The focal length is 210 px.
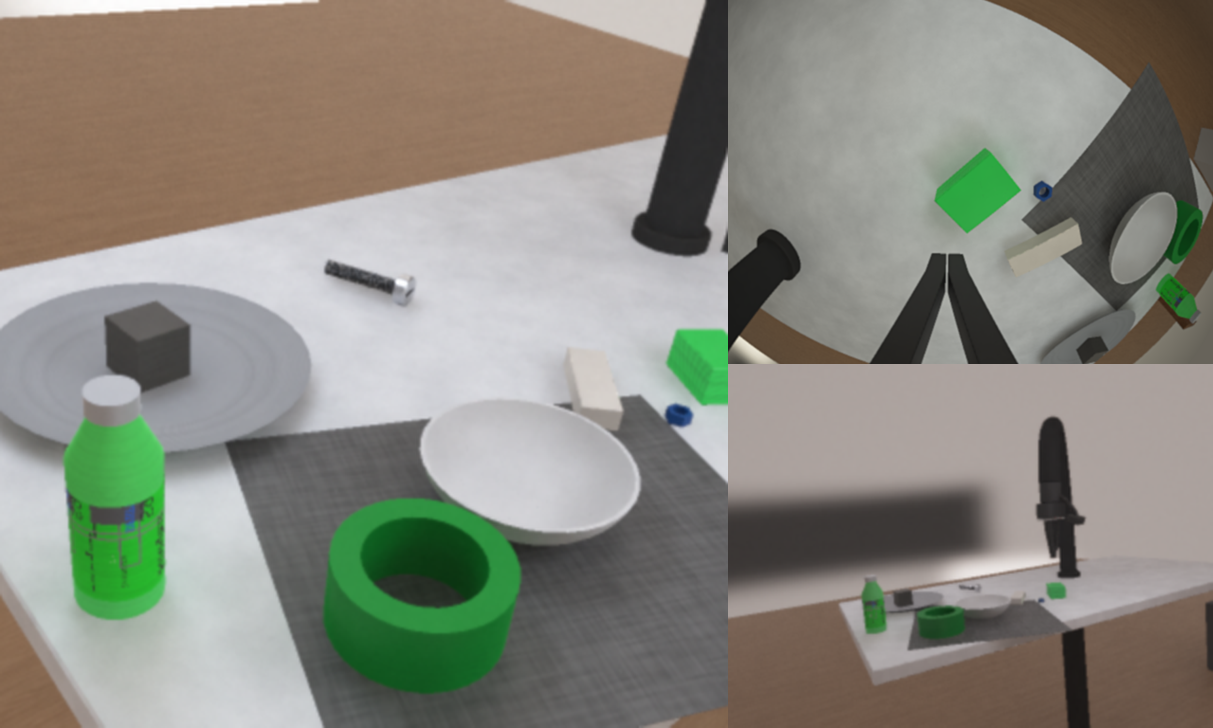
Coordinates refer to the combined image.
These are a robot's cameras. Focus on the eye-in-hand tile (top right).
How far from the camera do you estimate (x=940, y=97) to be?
0.20 meters

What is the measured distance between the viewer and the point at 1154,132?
232mm

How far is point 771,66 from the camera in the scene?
164 mm

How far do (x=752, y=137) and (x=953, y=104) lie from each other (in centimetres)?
29.2

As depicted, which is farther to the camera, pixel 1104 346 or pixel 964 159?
pixel 1104 346

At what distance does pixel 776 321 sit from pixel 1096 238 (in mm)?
2817

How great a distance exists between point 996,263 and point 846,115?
254 mm

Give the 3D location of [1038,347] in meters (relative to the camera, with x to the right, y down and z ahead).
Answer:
(0.152, 0.341, 0.340)

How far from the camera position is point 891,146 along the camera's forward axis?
0.698ft

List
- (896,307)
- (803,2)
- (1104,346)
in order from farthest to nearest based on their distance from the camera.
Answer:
(1104,346) > (896,307) > (803,2)

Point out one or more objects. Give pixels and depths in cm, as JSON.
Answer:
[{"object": "bowl", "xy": [1143, 237], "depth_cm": 27.6}, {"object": "block", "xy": [976, 191], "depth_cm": 19.3}, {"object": "plate", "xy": [1104, 330], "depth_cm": 34.9}, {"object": "bottle", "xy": [1167, 291], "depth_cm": 29.9}, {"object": "nut", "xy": [1045, 194], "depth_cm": 23.7}]

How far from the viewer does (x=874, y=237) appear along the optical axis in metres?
0.24

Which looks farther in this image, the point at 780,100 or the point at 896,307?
the point at 896,307

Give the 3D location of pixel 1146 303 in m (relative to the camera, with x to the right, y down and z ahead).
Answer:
(0.457, 0.295, 0.353)

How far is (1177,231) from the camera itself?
241mm

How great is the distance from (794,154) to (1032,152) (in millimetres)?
286

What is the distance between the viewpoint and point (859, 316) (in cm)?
28.0

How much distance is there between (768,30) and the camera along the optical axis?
145mm
